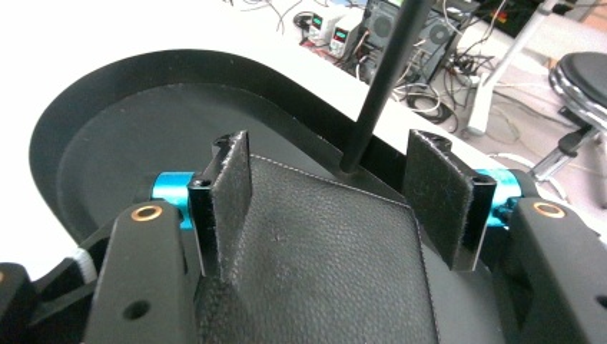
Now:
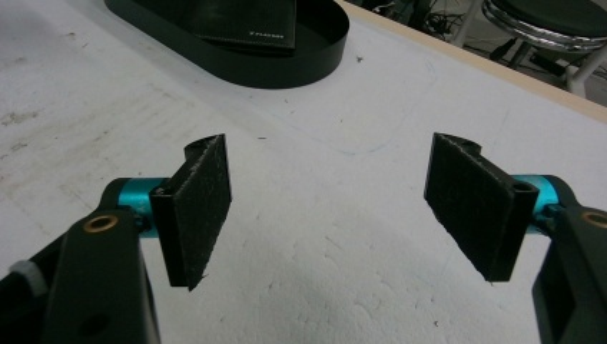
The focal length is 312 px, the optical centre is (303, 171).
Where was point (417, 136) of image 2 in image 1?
out of view
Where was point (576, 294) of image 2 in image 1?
on the gripper
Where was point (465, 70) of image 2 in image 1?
out of view
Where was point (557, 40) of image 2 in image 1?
out of view
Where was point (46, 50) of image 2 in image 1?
out of view
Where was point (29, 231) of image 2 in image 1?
out of view
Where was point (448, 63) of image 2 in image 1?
out of view
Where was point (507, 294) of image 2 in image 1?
out of view
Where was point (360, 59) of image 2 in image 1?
out of view
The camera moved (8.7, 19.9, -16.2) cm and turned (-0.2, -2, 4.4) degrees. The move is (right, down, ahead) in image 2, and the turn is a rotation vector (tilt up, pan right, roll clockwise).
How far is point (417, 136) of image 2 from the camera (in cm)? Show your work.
Match in image 1: out of view, so can't triangulate
Depth by eye ≈ 24.6 cm
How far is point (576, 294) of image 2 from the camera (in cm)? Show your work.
Match in image 1: it moves with the camera, so can't triangulate
Depth by eye ≈ 5.9 cm
